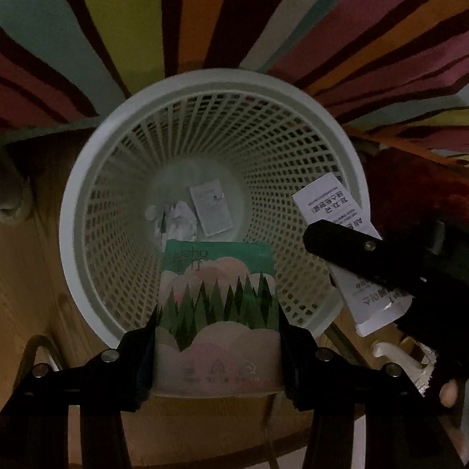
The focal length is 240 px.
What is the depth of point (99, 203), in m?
0.17
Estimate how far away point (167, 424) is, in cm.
52.5
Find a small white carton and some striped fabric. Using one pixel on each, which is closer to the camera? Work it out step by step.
Small white carton: at (211, 210), depth ≈ 36.4 cm
Striped fabric: at (138, 54), depth ≈ 9.8 cm
Depths: 9.8 < 36.4
Closer: striped fabric
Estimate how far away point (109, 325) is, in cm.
16.7
